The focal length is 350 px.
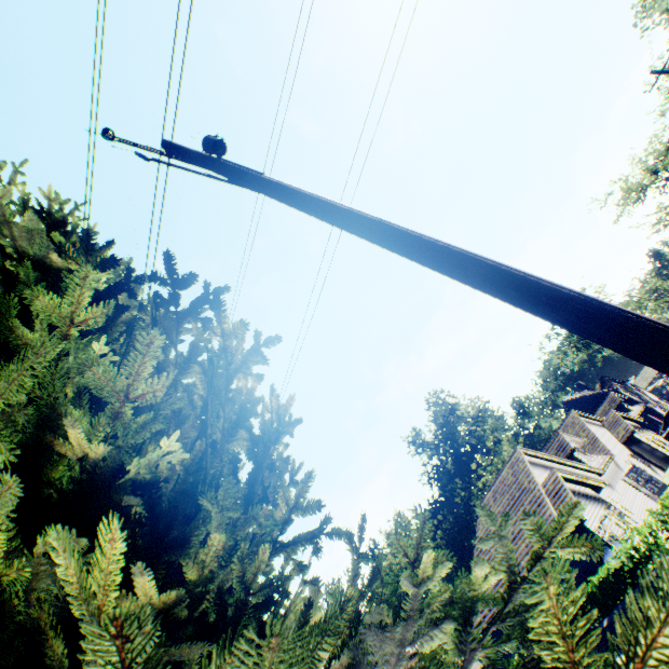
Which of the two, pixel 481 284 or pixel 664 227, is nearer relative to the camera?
pixel 481 284

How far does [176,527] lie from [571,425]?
39.9 m

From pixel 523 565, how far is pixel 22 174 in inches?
998

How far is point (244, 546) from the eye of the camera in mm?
2005

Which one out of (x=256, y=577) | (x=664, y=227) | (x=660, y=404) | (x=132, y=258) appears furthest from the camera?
(x=664, y=227)

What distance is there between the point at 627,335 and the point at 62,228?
6.42 meters

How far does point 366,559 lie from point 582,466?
2956 centimetres

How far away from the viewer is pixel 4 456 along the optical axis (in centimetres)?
105

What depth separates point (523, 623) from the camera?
54.7 inches

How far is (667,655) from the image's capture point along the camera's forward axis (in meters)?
0.64

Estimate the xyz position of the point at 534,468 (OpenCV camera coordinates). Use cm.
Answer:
(1319, 886, 2287)

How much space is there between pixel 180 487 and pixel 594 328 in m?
2.58

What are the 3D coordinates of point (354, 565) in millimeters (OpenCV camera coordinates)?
(96, 1126, 1682)

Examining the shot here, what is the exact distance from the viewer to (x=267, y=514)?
2755 millimetres

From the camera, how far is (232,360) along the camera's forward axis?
10.1 ft

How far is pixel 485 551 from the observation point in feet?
75.2

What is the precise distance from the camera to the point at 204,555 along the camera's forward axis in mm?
1806

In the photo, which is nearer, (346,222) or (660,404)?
(346,222)

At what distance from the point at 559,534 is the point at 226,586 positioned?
1732mm

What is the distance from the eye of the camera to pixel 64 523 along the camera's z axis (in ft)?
5.35

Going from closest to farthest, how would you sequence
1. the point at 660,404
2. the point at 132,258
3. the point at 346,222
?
the point at 346,222 < the point at 132,258 < the point at 660,404

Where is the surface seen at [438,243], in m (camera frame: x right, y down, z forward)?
(0.72, -0.63, 2.39)

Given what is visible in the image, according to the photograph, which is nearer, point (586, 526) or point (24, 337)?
point (24, 337)
